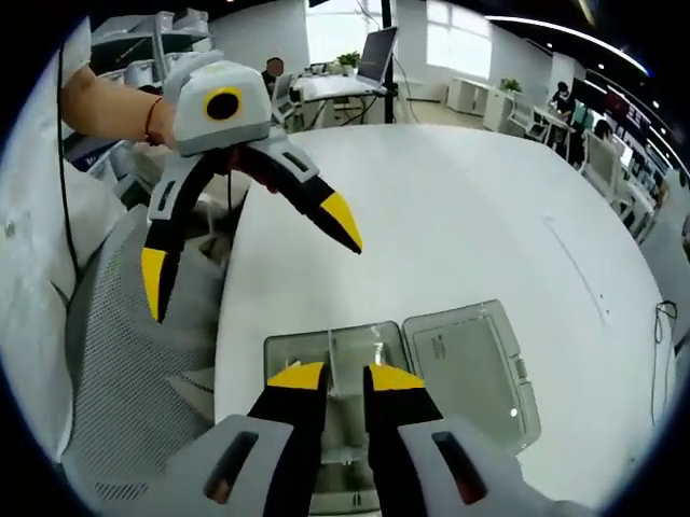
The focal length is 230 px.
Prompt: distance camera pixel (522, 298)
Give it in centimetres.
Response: 22.9 cm.

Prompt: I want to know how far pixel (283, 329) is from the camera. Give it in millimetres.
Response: 232 mm.

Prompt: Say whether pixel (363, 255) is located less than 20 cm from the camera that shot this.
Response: No.

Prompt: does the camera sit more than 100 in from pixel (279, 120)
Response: No.

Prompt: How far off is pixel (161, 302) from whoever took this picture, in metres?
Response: 0.102 m.

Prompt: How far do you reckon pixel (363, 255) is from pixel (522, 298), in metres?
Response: 0.222 m.

